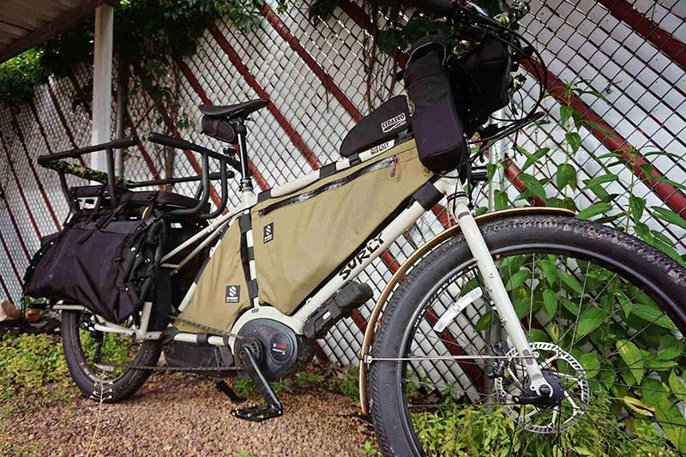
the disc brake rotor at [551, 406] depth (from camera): 97 centimeters.
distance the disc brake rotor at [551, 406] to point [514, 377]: 9 centimeters.
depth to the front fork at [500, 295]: 102 centimeters.
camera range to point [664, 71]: 147 centimeters.
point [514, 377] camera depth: 101 centimeters.
